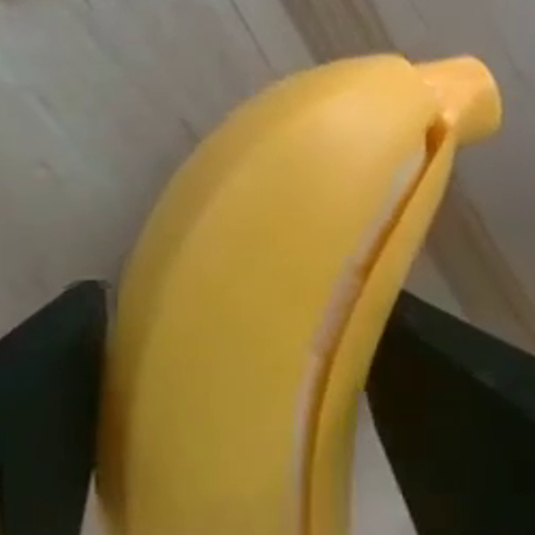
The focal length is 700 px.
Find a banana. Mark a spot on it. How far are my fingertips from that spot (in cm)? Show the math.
Where the fingertips would meet: at (251, 311), depth: about 10.9 cm
Banana: at (294, 212), depth: about 7.8 cm
Ahead = object depth - fingertip depth = 7.8 - 10.9 = -3.1 cm
Right of the fingertips: about 0.2 cm
Down from the fingertips: about -1.6 cm
Total distance = sqrt(ahead^2 + right^2 + down^2) = sqrt((-3.1)^2 + 0.2^2 + (-1.6)^2) = 3.5 cm
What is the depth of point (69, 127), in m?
0.11
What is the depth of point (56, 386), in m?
0.07
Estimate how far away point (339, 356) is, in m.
0.08
